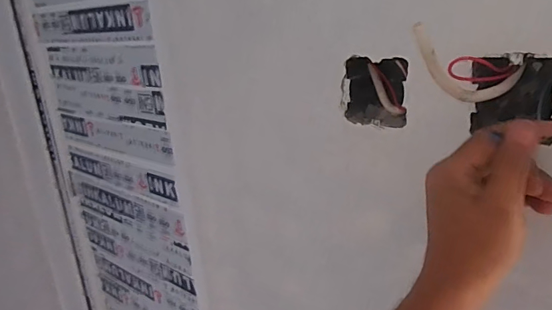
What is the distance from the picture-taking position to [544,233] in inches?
12.92

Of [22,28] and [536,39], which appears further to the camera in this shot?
[22,28]

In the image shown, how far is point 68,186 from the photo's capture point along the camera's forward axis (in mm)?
1114

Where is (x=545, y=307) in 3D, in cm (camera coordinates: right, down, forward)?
(22.2, 12.5, 34.4)

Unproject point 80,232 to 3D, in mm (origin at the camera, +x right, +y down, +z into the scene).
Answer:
(-504, 202, 1143)

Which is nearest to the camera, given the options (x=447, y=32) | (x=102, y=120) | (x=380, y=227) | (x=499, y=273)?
(x=499, y=273)

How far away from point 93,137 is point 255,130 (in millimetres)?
564

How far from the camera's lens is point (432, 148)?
1.221ft

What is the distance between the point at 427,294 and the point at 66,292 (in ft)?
3.91

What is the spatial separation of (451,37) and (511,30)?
0.140 ft

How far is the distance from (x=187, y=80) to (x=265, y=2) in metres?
0.18

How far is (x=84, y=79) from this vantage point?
91.7 centimetres

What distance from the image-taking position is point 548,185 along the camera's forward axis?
29.1 cm

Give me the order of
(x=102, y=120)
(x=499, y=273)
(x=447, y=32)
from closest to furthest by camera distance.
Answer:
(x=499, y=273) < (x=447, y=32) < (x=102, y=120)

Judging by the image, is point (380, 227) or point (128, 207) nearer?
point (380, 227)

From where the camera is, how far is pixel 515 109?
35.9 cm

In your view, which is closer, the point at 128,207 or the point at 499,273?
the point at 499,273

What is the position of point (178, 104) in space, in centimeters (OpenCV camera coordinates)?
(-13.9, -7.3, 62.6)

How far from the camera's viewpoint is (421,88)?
14.49 inches

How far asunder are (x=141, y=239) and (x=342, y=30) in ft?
2.30

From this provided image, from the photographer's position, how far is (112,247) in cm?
106.8

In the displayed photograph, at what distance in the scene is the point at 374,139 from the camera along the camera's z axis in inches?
16.33

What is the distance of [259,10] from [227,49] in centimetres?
7.4
